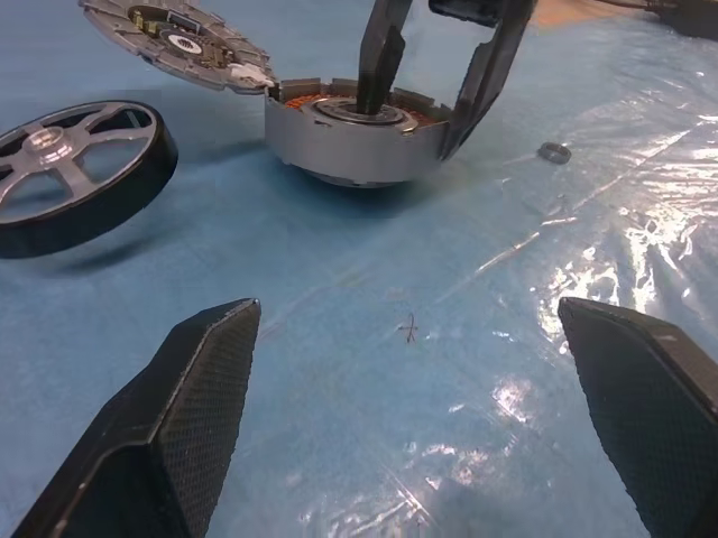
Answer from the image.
Tell me the distance from the camera to pixel (57, 381). Reply in plain English. I'd estimate 143 millimeters.
Tell me the distance from the camera to pixel (535, 511). Reply in plain English. I'd estimate 133 millimeters.
Tell me the distance from the camera to pixel (244, 365). Reply in plain English. I'd estimate 93 millimeters.
Tell me the distance from the camera to pixel (167, 48). Reply in plain English. I'd estimate 208 millimeters.
Tell me the distance from the camera to pixel (350, 401). Reply in plain English. I'd estimate 150 millimeters.
Tell me the distance from the camera to pixel (351, 337). Reply in plain English. I'd estimate 167 millimeters.
How far away does pixel (153, 124) sit from the point where this was shot? Reply in plain English. Estimated at 178 millimeters.
